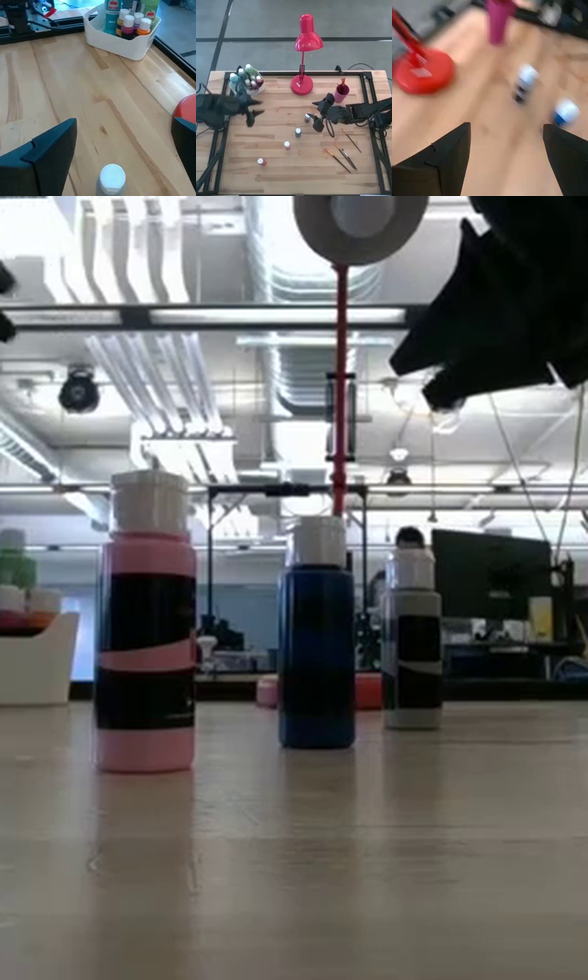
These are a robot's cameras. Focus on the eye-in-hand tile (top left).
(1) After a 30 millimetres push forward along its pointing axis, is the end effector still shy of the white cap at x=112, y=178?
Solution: Yes
